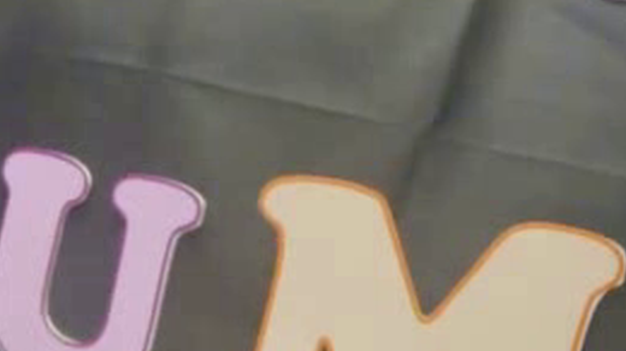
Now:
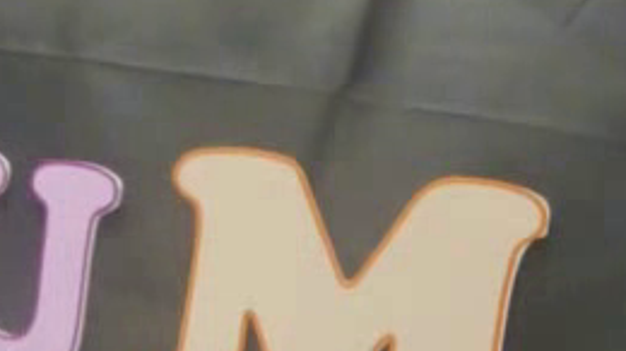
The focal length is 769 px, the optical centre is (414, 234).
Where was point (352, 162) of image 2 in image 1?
[436, 200]
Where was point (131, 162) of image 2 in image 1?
[215, 183]
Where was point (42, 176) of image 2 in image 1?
[123, 189]
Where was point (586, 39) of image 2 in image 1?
out of view
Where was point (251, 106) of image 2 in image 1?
[339, 137]
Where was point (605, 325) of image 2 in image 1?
out of view
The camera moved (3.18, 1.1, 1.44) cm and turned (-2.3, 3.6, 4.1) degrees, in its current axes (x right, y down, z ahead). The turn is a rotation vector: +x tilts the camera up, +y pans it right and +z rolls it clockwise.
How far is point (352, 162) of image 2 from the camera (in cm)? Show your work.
Match in image 1: (436, 200)
Lens distortion: too large to triangulate
Estimated depth ≈ 73.5 cm
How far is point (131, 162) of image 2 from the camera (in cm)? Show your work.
Match in image 1: (215, 183)
Lens distortion: too large to triangulate
Estimated depth ≈ 76.7 cm
